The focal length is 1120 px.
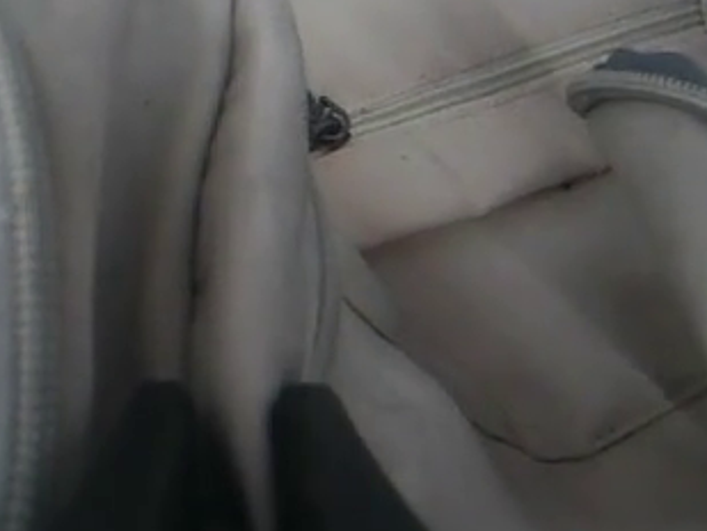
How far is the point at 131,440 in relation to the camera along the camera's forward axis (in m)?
0.10

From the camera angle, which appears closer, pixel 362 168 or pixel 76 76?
pixel 76 76

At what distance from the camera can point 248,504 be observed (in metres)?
0.11

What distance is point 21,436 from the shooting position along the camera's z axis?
0.313ft

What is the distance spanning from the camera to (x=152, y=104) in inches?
4.80

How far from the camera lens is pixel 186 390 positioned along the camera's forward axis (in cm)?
11.5

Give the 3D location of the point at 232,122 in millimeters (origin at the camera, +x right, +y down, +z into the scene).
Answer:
(-14, -16, 128)

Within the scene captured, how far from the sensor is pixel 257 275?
0.12 m

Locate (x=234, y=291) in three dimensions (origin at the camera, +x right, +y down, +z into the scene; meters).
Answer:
(-0.012, 0.003, 0.117)

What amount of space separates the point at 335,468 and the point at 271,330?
0.02 m

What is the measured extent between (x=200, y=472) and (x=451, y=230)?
0.570 feet

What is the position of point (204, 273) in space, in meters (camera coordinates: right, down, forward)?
(-0.016, 0.001, 0.120)

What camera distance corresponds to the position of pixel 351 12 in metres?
0.29

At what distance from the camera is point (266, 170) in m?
0.12

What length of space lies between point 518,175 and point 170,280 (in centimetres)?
17.4

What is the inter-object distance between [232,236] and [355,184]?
0.505ft

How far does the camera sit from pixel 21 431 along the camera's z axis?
0.10 meters
